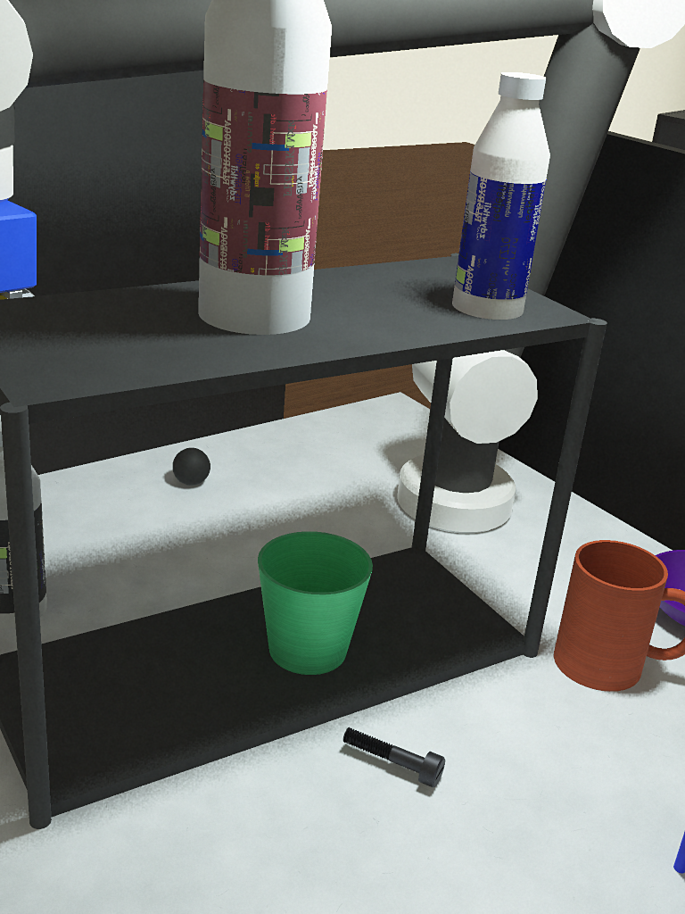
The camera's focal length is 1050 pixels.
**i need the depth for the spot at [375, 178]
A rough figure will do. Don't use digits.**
Two hundred twenty-six inches

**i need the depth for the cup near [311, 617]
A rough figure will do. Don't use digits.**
Thirty-one inches

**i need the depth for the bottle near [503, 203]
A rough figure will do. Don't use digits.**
Twenty-eight inches

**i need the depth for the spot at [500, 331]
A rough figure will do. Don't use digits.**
Twenty-nine inches

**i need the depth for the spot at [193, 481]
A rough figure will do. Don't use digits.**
Forty-three inches

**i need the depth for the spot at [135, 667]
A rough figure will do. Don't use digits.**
Thirty-two inches

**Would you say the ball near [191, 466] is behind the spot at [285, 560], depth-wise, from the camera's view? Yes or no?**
Yes

